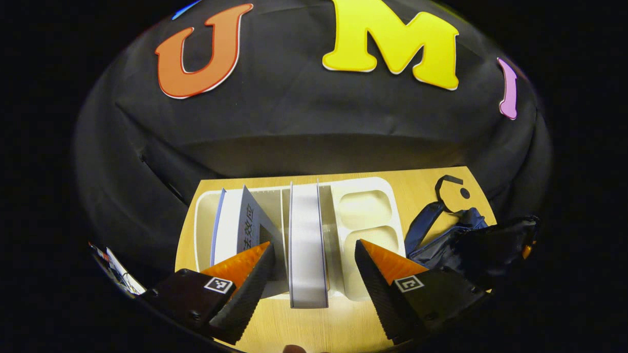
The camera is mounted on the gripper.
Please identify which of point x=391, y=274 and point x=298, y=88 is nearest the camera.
point x=391, y=274

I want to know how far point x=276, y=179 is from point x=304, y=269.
39.3 cm

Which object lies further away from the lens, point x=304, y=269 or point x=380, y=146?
point x=380, y=146

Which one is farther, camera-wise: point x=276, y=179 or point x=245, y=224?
point x=276, y=179

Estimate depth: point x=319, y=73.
26.0 cm

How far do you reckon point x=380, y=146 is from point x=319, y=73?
25.3 cm

